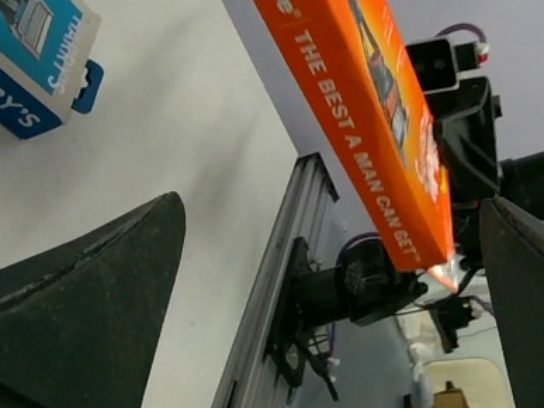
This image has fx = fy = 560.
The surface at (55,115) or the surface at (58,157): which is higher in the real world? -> surface at (55,115)
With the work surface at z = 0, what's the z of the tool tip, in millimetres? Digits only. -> 229
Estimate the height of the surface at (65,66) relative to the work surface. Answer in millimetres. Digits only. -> 33
